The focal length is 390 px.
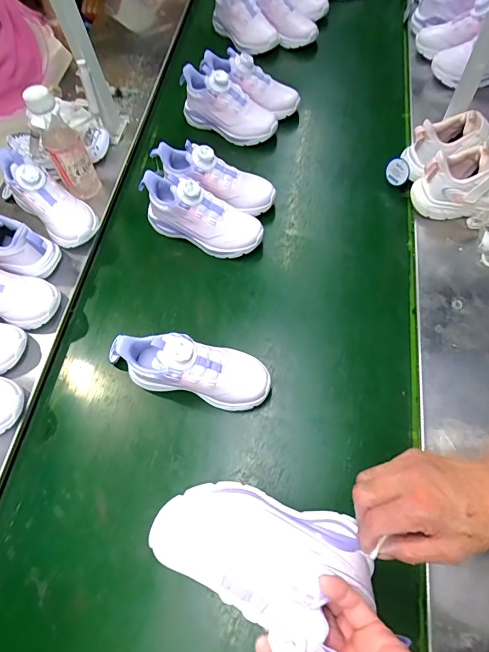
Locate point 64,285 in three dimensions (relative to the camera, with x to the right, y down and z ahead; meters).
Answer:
(-0.317, -0.072, 0.682)

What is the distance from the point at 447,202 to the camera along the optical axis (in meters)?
0.648

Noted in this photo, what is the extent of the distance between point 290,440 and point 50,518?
34.8cm

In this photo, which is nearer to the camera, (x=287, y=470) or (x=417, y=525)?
(x=417, y=525)

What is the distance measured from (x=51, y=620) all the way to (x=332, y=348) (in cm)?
52.0

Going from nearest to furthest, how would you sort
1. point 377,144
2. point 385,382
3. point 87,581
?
point 87,581 < point 385,382 < point 377,144

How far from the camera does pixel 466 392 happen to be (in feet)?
1.792

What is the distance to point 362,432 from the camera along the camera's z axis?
1.789 ft

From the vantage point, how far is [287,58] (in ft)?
3.212

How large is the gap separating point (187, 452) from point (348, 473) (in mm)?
226

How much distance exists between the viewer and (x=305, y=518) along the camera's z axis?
14.70 inches

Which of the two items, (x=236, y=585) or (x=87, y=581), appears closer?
(x=236, y=585)

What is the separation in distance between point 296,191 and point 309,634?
699mm

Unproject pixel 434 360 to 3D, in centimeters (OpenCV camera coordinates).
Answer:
(28.1, 5.1, 57.3)

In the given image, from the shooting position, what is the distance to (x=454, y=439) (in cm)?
51.5

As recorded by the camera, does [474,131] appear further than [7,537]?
Yes

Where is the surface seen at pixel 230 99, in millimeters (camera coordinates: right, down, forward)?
(-29, -473, 810)

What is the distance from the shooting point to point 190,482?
21.10 inches

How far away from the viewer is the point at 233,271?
0.712 metres

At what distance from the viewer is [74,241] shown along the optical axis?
68.1cm

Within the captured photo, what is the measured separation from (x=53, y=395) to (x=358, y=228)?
0.611 m

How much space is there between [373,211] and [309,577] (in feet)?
2.098

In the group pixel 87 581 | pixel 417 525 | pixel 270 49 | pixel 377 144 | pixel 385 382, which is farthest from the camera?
pixel 270 49
